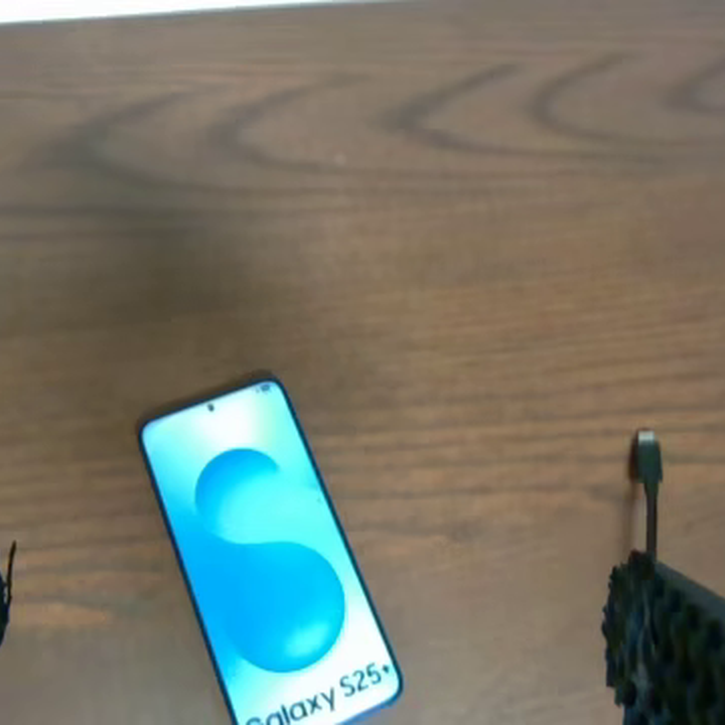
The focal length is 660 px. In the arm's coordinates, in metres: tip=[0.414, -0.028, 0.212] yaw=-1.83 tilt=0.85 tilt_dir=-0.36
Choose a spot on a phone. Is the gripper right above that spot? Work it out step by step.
Phone: at (307, 665)
Going straight down, the gripper lands at: (247, 616)
Offset right in the image ≈ 0.027 m
Offset up in the image ≈ -0.020 m
Image right, in the arm's axes = (cos(yaw), sin(yaw)) = (cos(-1.83), sin(-1.83)) = (-0.256, -0.967)
Image up, in the arm's axes = (-sin(yaw), cos(yaw)) = (0.967, -0.256)
Move = offset right * image right + offset up * image up = 0.027 * (-0.256, -0.967) + (-0.020) * (0.967, -0.256) = (-0.026, -0.021) m
New position = tip + move = (0.414, -0.028) + (-0.026, -0.021) = (0.388, -0.049) m
Distance to move = sqrt((-0.026)^2 + (-0.021)^2) = 0.033 m
Lined up (within 0.02 m)? 0.033 >= 0.02, so no
